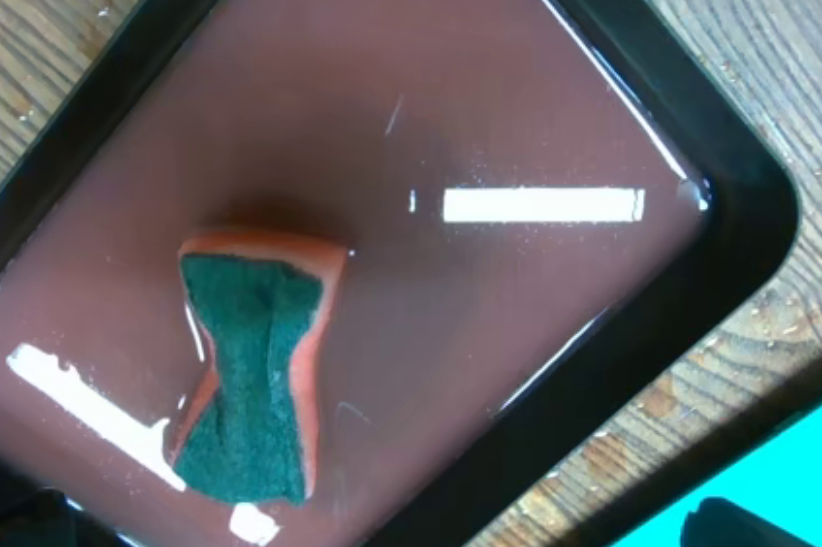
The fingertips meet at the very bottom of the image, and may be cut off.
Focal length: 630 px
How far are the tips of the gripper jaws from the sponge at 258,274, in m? Looks like 0.114 metres.
